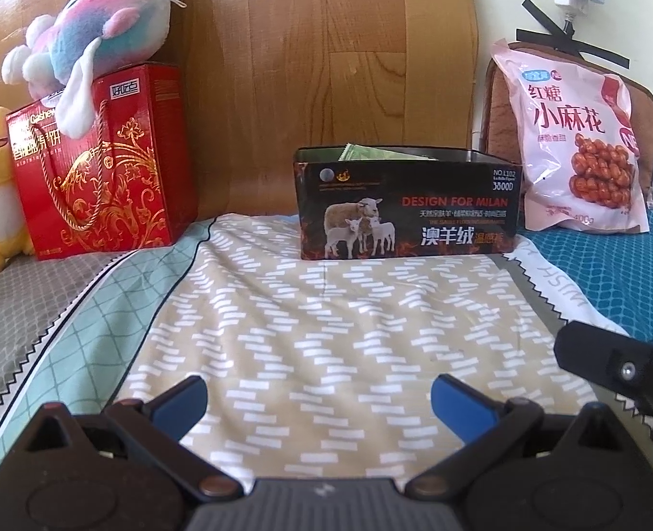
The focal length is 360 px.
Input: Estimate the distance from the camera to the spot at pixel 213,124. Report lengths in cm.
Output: Depth: 40.4 cm.
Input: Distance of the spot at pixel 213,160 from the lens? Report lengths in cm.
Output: 42.6 cm from the camera.
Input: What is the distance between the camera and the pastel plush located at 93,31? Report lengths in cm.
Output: Somewhere near 22.2 cm.
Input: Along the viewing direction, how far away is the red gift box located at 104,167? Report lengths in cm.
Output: Estimated at 31.5 cm.
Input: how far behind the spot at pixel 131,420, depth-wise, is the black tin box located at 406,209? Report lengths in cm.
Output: About 21.3 cm further away.
